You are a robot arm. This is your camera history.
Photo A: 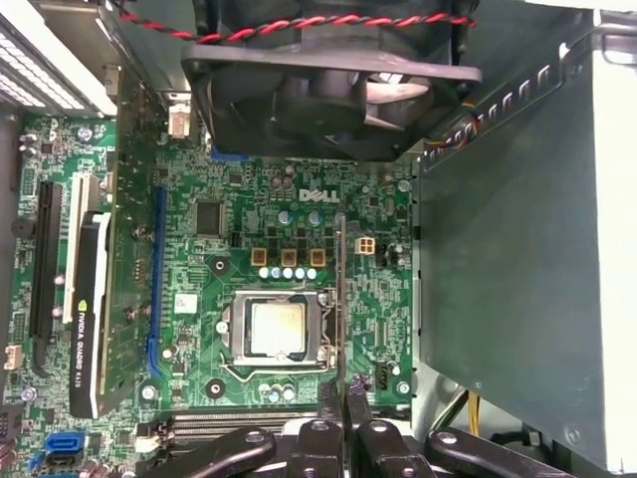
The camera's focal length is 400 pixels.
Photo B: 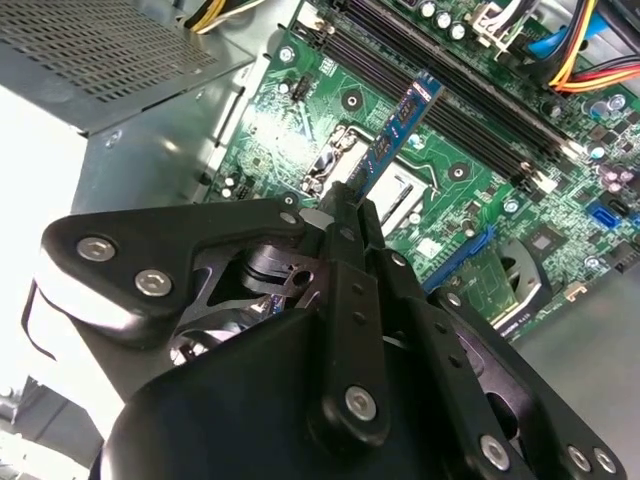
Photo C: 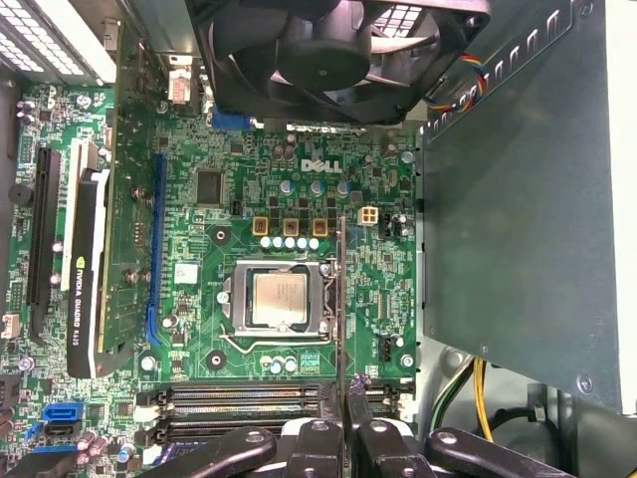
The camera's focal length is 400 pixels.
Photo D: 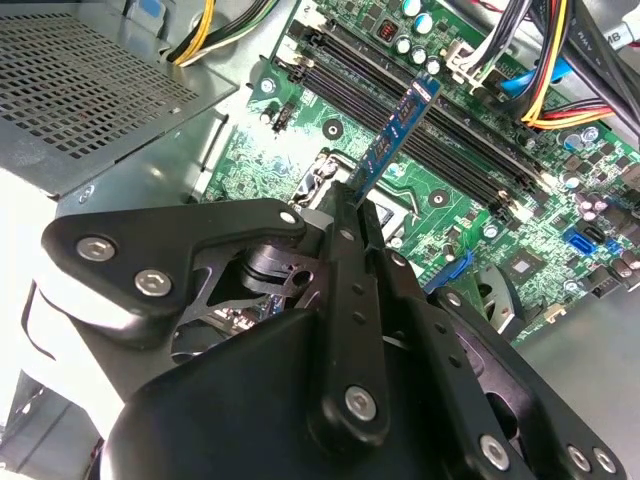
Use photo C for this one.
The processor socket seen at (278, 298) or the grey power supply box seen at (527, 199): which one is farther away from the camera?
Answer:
The processor socket
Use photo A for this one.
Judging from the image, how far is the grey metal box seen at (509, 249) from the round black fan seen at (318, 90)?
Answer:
0.105 m
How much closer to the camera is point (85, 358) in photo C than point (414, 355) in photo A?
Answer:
0.105 m
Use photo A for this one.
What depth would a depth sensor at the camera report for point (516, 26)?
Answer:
0.141 m
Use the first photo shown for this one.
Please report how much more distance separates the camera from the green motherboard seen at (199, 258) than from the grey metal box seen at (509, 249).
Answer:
0.074 m
